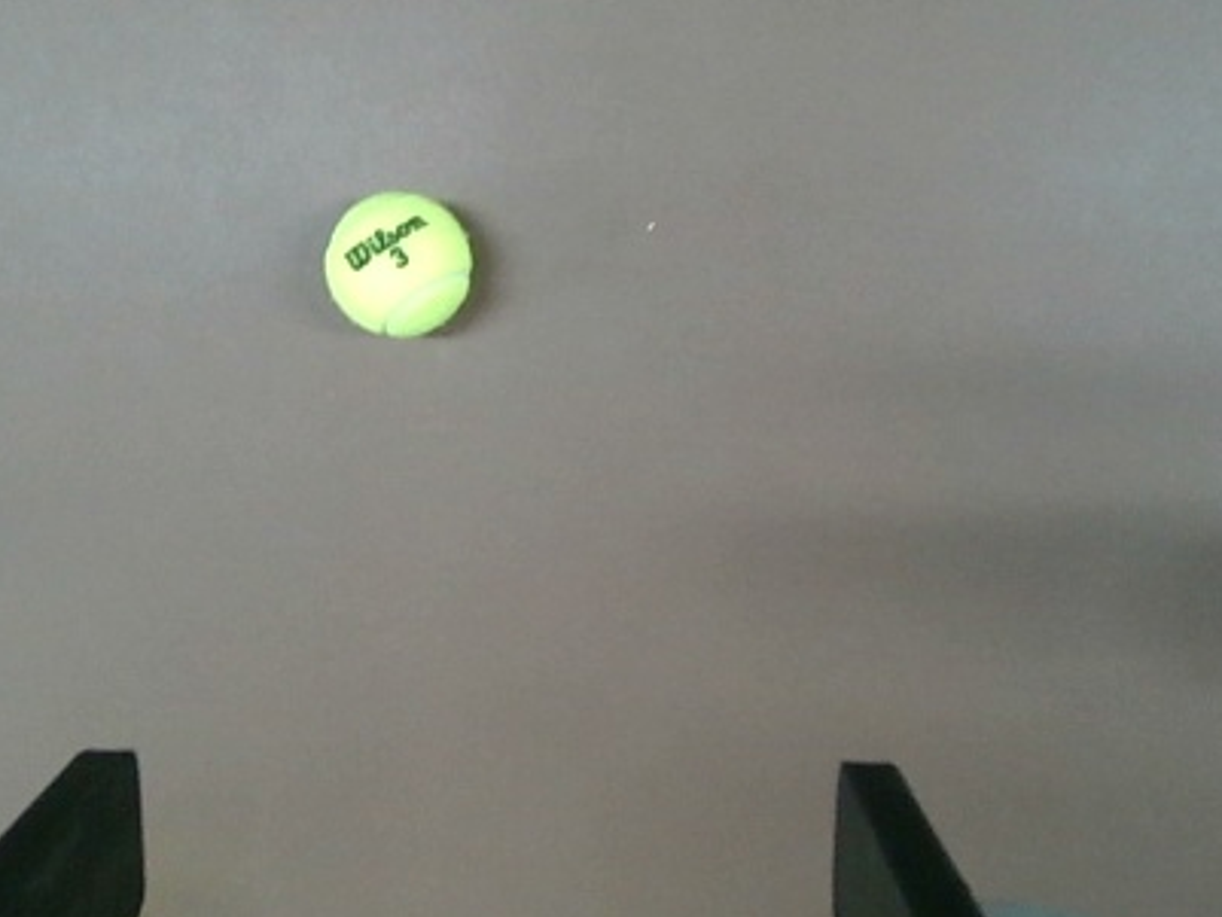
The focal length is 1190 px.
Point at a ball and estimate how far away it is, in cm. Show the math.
Position in the image: (403, 254)
Edges: (324, 265), (470, 265)
Size in the image = 470 - 324 = 146 px
Physical size ≈ 6.8 cm
Depth = focal length · physical size / size in the image = 1190 · 6.8 / 146 = 55.4 cm
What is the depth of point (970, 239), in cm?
58.4
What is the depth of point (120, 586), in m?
0.628
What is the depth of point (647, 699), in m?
0.619
